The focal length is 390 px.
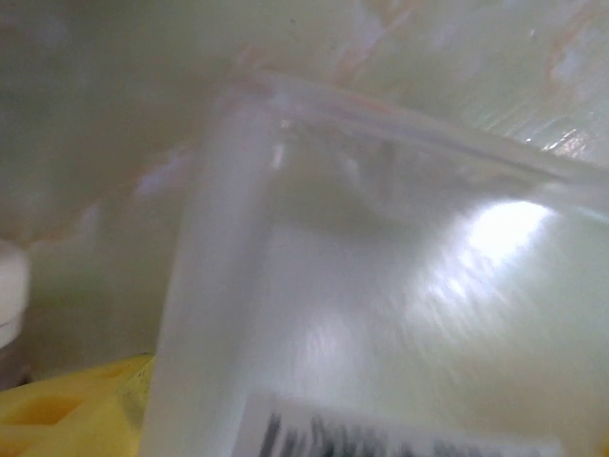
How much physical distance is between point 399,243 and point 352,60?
0.136ft

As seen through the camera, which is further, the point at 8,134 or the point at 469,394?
the point at 469,394

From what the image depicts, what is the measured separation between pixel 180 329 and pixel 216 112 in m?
0.052

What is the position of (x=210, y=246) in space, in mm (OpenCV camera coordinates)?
(-22, 4, 90)

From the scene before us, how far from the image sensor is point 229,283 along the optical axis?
9.1 cm

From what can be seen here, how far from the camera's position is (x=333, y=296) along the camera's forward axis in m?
0.092

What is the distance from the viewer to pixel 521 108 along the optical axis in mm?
85

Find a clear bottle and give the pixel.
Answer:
[384, 318]

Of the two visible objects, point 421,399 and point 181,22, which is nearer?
point 181,22

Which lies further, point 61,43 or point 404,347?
point 404,347

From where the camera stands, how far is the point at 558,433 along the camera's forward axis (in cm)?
10.4

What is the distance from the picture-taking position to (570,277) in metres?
0.097

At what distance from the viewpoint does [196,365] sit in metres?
0.095

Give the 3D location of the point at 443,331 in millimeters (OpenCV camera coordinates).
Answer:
(35, 26, 98)

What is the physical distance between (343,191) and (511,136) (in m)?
0.040

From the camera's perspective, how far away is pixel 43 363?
9.9 centimetres

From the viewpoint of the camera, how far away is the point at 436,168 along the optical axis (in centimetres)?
8.6

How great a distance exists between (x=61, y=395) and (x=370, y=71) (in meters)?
0.086
